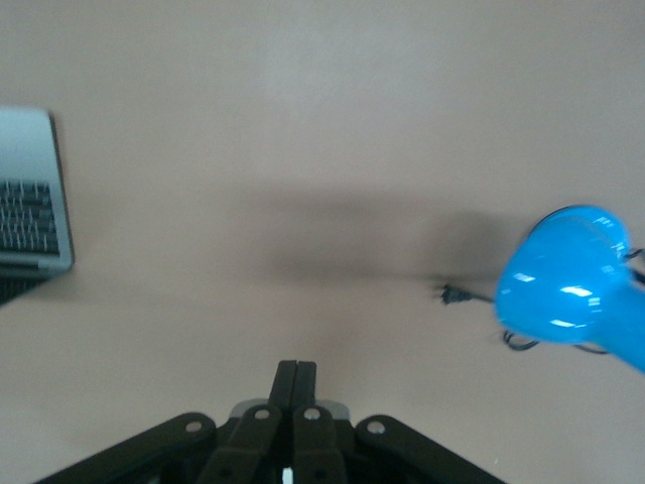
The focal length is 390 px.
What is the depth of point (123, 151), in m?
0.503
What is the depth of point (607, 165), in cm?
49.5
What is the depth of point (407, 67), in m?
0.465
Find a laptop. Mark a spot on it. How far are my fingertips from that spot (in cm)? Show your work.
Where the fingertips would meet: at (299, 385), depth: about 16.4 cm
Laptop: at (36, 252), depth: about 54.0 cm
Ahead = object depth - fingertip depth = 54.0 - 16.4 = 37.6 cm
Right of the fingertips: about -39.2 cm
Down from the fingertips: about -4.7 cm
Straight-line distance = sqrt(ahead^2 + right^2 + down^2) = sqrt(37.6^2 + (-39.2)^2 + (-4.7)^2) = 54.5 cm
